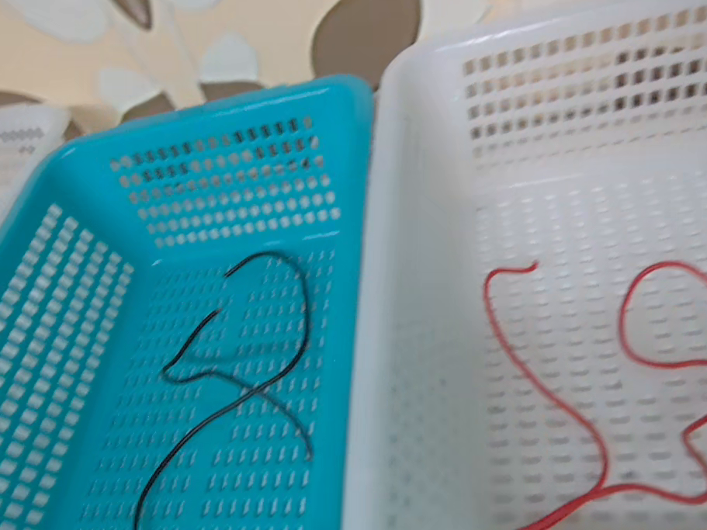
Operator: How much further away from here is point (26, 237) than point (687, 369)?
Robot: approx. 9.7 cm
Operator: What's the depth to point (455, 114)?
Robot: approx. 38.4 cm
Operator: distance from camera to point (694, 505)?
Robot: approx. 24.0 cm
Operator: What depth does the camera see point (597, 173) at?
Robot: approx. 38.8 cm
